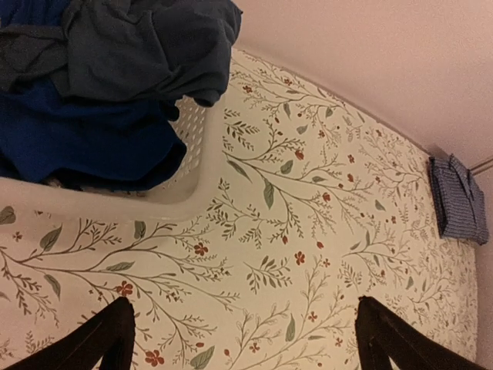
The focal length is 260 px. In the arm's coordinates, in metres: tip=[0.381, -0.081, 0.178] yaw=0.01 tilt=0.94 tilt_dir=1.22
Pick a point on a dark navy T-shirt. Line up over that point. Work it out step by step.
Dark navy T-shirt: pixel (146, 46)
Going straight down, the gripper lands at: (170, 296)
Error right in the image ≈ -0.065 m
Error up in the image ≈ 0.197 m
Image right, in the arm's axes = (cos(yaw), sin(yaw)) = (cos(0.01), sin(0.01)) = (1.000, 0.010)
Image up, in the arm's axes = (-sin(yaw), cos(yaw)) = (-0.010, 1.000)
Move = error right * image right + error up * image up = -0.065 * (1.000, 0.010) + 0.197 * (-0.010, 1.000) = (-0.067, 0.196) m
Target = tip + move = (0.381, -0.081) + (-0.067, 0.196) = (0.314, 0.115) m
Length of the move = sqrt((-0.067)^2 + 0.196^2) = 0.207 m
Lined up before moving (within 0.02 m)? 0.207 >= 0.02, so no
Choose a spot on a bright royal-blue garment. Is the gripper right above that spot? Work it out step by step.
Bright royal-blue garment: pixel (85, 139)
Going straight down, the gripper lands at: (170, 296)
Error right in the image ≈ -0.102 m
Error up in the image ≈ 0.126 m
Image right, in the arm's axes = (cos(yaw), sin(yaw)) = (cos(0.01), sin(0.01)) = (1.000, 0.010)
Image up, in the arm's axes = (-sin(yaw), cos(yaw)) = (-0.010, 1.000)
Move = error right * image right + error up * image up = -0.102 * (1.000, 0.010) + 0.126 * (-0.010, 1.000) = (-0.103, 0.125) m
Target = tip + move = (0.381, -0.081) + (-0.103, 0.125) = (0.278, 0.044) m
Length of the move = sqrt((-0.103)^2 + 0.125^2) = 0.162 m
Lined up (within 0.02 m)? 0.162 >= 0.02, so no
